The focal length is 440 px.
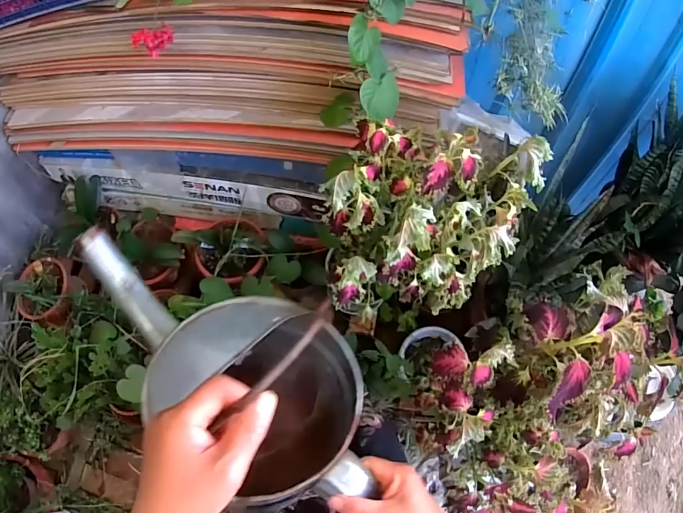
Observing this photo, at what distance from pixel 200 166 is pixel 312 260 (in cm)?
42.4

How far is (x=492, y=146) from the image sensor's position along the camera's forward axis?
150.4cm

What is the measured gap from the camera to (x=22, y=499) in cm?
94.9

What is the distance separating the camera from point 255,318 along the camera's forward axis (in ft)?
1.45

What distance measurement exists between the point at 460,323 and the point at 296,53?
1036mm

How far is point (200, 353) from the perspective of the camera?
0.41 meters

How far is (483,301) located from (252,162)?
83.6 centimetres

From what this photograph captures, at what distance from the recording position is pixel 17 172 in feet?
3.69

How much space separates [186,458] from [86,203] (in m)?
1.20

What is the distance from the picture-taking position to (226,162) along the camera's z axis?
1.17 m

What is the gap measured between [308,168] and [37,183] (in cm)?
94.8

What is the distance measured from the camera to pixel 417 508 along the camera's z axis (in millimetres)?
360

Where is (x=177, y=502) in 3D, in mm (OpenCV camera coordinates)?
(-97, 152, 225)

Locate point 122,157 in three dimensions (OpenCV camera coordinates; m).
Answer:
(-0.626, -0.311, 1.141)

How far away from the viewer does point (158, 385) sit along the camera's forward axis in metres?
0.39

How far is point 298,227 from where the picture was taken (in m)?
1.39

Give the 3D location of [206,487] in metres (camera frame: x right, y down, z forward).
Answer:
(-0.078, 0.140, 0.229)
